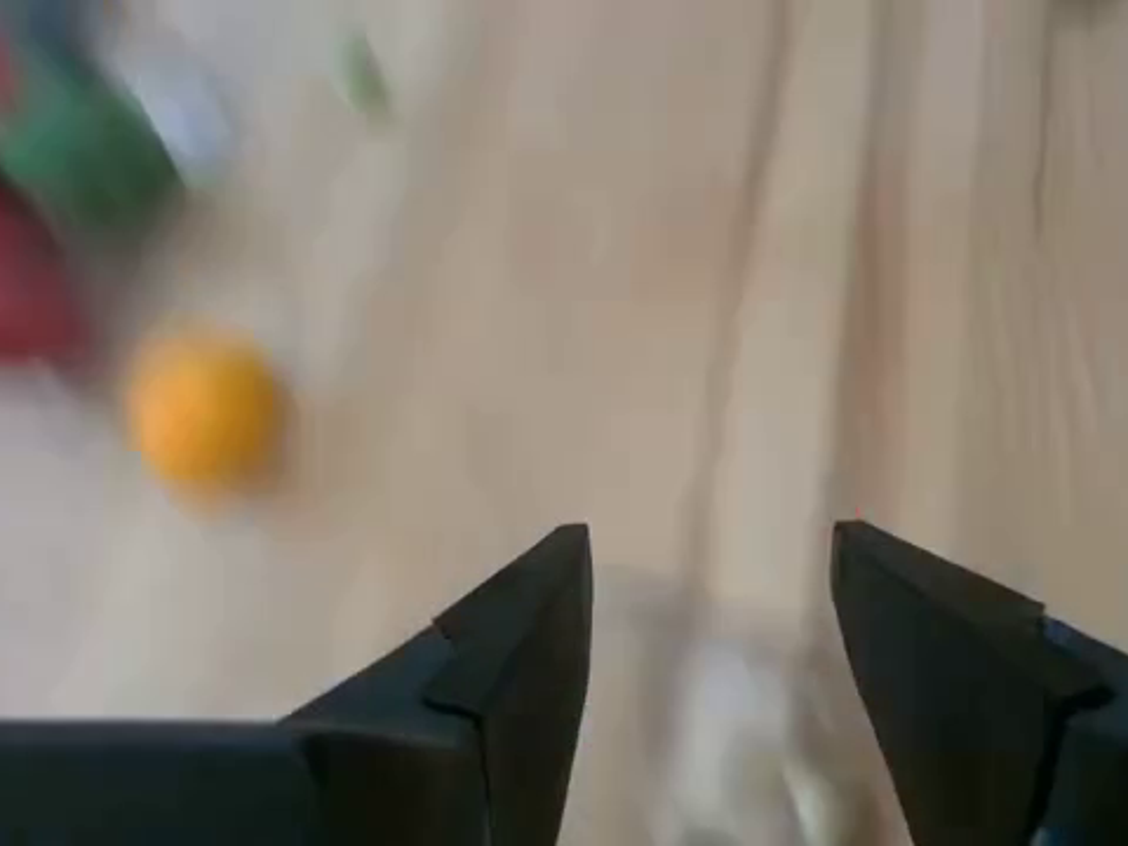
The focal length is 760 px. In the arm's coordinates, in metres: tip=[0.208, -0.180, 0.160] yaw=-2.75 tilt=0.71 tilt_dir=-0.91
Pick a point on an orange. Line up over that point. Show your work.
Orange: at (203, 410)
Going straight down, the gripper lands at: (776, 640)
Gap right in the image ≈ -0.236 m
Gap up in the image ≈ 0.097 m
Image right, in the arm's axes = (cos(yaw), sin(yaw)) = (cos(-2.75), sin(-2.75)) = (-0.924, -0.382)
Image up, in the arm's axes = (-sin(yaw), cos(yaw)) = (0.382, -0.924)
Move = gap right * image right + gap up * image up = -0.236 * (-0.924, -0.382) + 0.097 * (0.382, -0.924) = (0.255, 0.001) m
Goal = tip + move = (0.208, -0.180) + (0.255, 0.001) = (0.463, -0.179) m
Distance to move = sqrt(0.255^2 + 0.001^2) = 0.255 m
Lined up before the move (within 0.02 m)? 0.255 >= 0.02, so no
